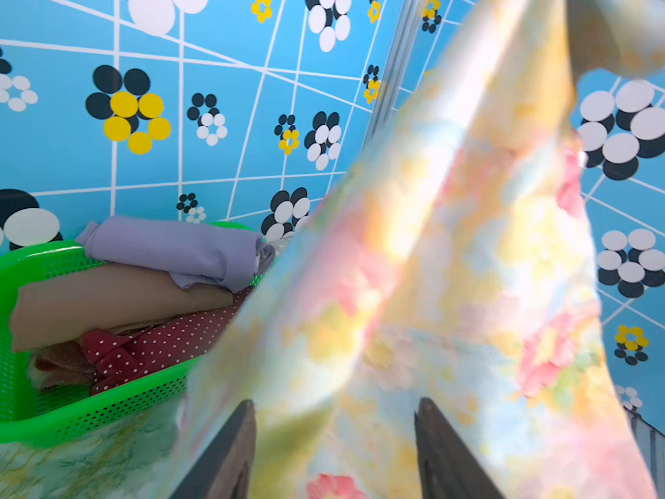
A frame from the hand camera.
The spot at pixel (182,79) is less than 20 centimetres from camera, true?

no

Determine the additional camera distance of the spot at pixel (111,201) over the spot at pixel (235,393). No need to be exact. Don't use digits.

thirty-seven centimetres

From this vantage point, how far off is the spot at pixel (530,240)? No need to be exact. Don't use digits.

twelve centimetres

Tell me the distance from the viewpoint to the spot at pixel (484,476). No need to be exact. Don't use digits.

seven centimetres

